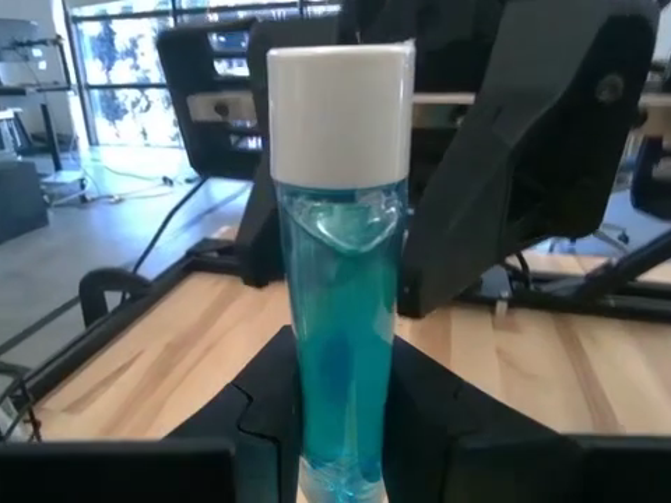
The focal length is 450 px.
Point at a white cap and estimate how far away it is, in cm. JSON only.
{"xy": [341, 84], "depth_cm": 5.6}
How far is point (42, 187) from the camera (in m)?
3.58
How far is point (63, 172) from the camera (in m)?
3.91
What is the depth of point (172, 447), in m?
0.04
